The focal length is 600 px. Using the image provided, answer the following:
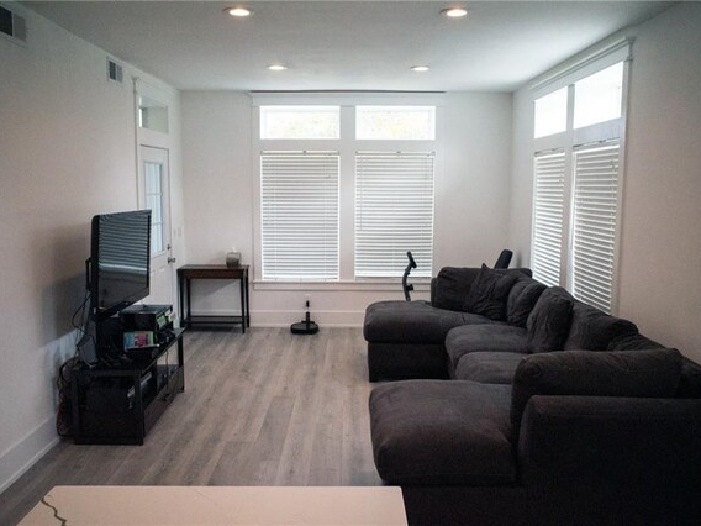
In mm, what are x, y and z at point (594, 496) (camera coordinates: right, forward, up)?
(1040, 2545, -998)

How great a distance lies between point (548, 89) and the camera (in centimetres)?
546

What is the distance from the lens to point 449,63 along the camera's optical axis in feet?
16.6

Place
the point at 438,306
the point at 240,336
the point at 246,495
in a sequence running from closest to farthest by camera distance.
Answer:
1. the point at 246,495
2. the point at 438,306
3. the point at 240,336

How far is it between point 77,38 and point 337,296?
3.87m

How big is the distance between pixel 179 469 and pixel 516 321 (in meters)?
2.75

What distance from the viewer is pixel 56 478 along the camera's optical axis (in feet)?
11.0

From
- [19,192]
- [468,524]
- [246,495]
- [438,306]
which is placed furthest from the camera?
[438,306]

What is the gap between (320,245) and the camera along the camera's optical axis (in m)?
6.96

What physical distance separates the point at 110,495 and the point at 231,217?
19.2ft

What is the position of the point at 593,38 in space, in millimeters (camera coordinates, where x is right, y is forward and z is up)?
(1703, 4188, 1574)

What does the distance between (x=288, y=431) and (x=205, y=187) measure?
3687mm

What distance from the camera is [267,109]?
6.80 m

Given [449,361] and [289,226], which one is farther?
[289,226]

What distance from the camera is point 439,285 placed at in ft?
18.4

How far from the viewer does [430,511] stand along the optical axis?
2574 mm

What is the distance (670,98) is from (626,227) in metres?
0.88

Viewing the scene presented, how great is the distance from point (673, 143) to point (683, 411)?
162cm

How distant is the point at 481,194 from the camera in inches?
271

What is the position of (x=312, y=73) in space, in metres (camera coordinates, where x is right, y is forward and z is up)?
(-0.35, 5.56, 1.77)

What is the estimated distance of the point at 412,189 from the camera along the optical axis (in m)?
6.87

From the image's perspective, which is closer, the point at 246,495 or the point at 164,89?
the point at 246,495

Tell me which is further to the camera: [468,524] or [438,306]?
[438,306]
